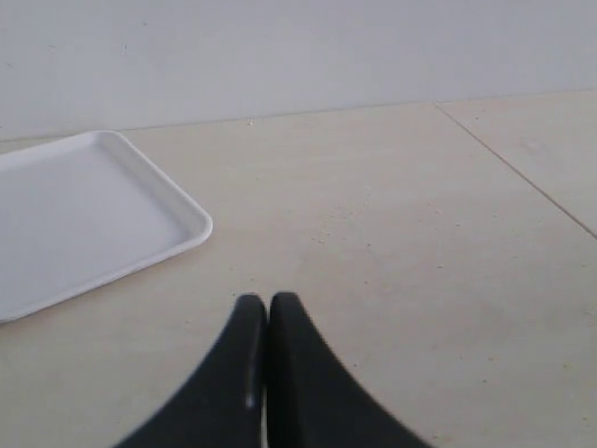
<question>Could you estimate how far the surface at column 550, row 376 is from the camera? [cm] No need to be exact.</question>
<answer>37 centimetres.</answer>
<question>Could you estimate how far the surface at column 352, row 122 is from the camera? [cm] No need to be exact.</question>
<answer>69 centimetres.</answer>
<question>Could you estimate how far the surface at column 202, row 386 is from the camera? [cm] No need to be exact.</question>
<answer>8 centimetres.</answer>
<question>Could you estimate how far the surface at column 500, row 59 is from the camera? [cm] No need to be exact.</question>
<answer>73 centimetres.</answer>
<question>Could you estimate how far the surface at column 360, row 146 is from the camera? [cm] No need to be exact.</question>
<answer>63 centimetres.</answer>
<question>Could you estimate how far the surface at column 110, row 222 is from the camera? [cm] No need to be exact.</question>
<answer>50 centimetres.</answer>
